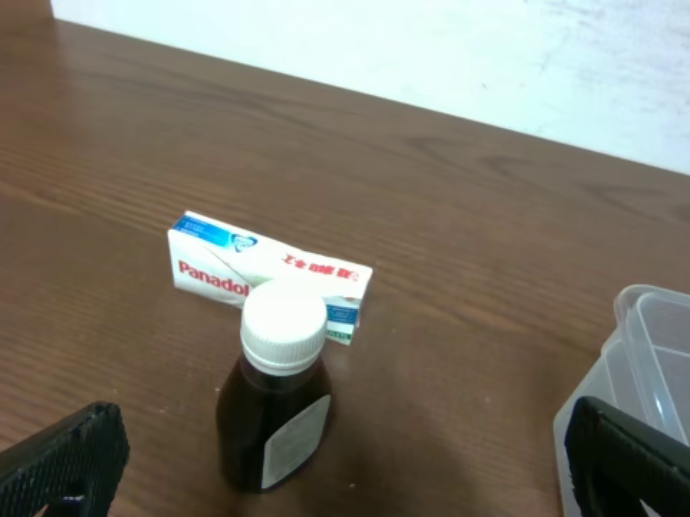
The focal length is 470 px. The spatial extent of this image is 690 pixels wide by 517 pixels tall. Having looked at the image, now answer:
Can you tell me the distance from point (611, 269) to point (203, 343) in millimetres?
340

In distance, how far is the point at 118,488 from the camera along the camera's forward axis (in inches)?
8.46

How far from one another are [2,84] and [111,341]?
15.09 inches

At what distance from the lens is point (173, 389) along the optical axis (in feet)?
0.842

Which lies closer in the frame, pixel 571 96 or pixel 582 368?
pixel 582 368

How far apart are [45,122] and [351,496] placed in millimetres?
436

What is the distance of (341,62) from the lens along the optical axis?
0.575 metres

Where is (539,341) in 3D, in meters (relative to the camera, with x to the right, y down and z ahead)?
(0.135, 0.058, 0.326)

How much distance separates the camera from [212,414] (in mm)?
250

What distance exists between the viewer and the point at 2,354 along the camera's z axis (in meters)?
0.256

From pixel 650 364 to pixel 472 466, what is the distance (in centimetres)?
10.9

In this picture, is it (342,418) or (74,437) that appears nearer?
(74,437)

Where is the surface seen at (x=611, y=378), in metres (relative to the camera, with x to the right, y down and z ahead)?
(0.117, 0.053, 0.206)

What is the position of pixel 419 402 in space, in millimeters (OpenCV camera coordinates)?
(43, 85, 275)

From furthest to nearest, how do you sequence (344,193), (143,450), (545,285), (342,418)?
1. (344,193)
2. (545,285)
3. (342,418)
4. (143,450)

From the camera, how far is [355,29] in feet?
1.796

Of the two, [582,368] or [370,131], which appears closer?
[582,368]

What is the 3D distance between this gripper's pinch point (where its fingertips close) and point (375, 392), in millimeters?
188

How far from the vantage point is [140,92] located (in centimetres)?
51.0

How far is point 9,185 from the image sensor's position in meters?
0.362

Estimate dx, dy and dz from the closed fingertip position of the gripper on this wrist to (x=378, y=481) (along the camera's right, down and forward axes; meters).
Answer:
(0.020, 0.080, 0.142)

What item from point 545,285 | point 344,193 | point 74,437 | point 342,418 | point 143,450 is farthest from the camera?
point 344,193

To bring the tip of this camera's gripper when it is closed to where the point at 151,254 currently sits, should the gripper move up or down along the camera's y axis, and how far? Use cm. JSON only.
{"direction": "up", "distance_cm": 3.7}

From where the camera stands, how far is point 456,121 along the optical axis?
0.578 metres

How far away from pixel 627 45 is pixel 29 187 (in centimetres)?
59.0

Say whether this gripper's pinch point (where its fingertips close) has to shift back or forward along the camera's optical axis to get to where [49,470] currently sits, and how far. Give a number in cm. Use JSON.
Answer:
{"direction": "back", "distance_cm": 2.0}

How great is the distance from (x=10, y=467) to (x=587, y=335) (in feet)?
1.156
